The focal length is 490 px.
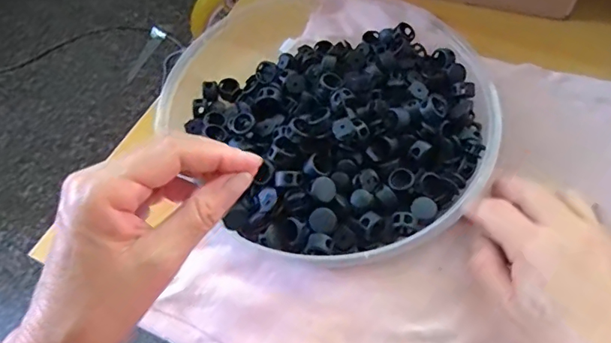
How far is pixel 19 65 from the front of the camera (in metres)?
1.18

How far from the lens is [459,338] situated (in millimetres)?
285

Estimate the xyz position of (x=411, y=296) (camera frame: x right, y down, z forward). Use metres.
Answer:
(0.067, 0.078, 0.303)

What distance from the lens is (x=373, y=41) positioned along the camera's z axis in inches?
15.93

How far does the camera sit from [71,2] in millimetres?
1312

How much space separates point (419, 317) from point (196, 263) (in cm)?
14.5

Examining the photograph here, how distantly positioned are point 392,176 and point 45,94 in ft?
3.43

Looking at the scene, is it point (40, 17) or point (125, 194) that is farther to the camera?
point (40, 17)

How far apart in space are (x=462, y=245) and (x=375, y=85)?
0.12 m

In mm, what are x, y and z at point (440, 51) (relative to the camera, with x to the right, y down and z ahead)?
(105, -93, 368)

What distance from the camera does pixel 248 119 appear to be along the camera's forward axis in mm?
337

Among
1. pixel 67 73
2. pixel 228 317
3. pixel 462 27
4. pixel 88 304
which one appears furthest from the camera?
pixel 67 73

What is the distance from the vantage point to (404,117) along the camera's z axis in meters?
0.32

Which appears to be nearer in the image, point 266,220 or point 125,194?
point 125,194

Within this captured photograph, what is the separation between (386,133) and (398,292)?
4.07 inches

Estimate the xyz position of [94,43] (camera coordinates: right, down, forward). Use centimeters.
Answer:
(-51.3, -31.4, 120.3)

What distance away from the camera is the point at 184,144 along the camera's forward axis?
0.785 feet

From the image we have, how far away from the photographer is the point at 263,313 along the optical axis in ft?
0.98

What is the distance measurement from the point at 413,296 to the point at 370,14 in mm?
248

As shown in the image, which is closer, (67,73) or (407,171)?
(407,171)

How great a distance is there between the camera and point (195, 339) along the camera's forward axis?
0.29 m

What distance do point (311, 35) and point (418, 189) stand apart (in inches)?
7.31

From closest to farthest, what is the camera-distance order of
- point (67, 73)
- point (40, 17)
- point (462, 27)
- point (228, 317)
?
point (228, 317), point (462, 27), point (67, 73), point (40, 17)
